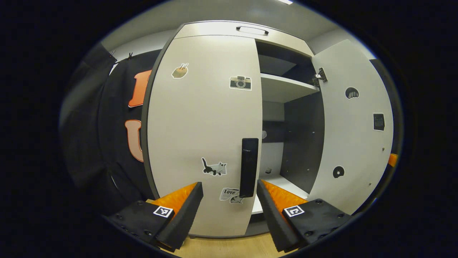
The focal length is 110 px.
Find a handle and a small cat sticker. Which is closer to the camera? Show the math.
Handle: pixel (250, 142), depth ≈ 19.8 cm
Small cat sticker: pixel (217, 168), depth ≈ 23.3 cm
Depths: 19.8 < 23.3
Closer to the camera: handle
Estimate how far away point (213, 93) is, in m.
0.23
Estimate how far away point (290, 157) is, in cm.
50.6
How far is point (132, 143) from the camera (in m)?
0.57
